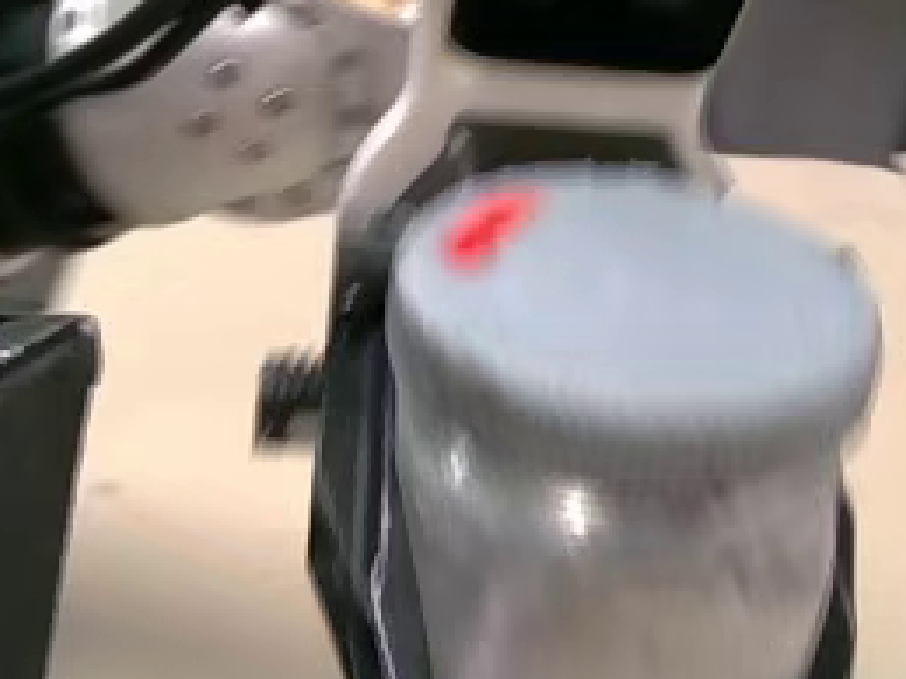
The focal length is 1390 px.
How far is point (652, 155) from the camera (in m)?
0.207
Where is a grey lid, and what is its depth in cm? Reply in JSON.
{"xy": [613, 320], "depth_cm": 12.8}
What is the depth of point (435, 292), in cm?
13.2
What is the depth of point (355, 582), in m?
0.147
